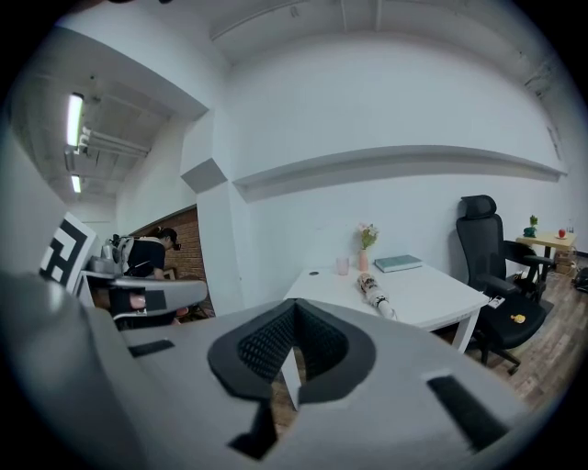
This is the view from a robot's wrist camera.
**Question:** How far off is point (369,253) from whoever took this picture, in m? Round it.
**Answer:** Approximately 0.87 metres.

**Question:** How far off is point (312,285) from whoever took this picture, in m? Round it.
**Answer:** Approximately 0.70 metres.

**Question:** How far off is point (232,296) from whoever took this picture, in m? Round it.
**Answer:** Approximately 0.99 metres.

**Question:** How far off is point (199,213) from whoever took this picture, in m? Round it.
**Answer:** Approximately 1.06 metres.

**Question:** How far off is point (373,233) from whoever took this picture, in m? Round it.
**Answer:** Approximately 0.75 metres.

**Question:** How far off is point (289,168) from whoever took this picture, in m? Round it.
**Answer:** Approximately 0.91 metres.

